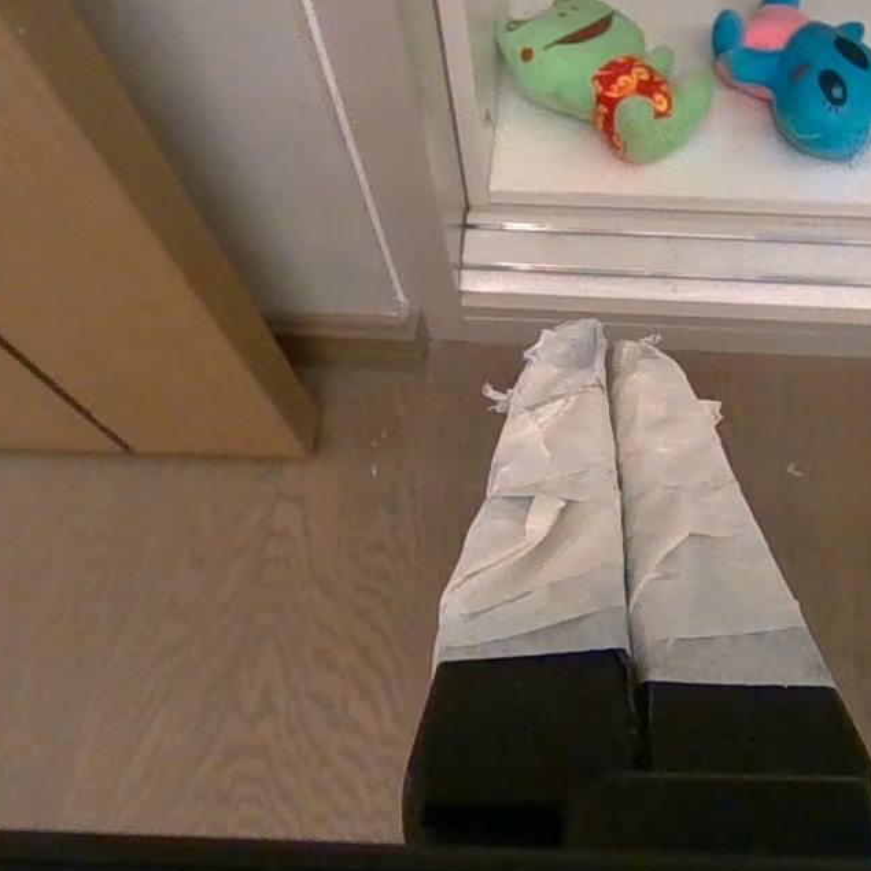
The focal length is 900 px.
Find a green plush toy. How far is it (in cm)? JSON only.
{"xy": [589, 72], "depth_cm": 75.3}
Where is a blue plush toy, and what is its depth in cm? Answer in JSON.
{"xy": [803, 62], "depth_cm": 72.8}
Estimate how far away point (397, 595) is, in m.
0.723
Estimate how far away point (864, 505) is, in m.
0.737
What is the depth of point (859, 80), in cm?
72.2
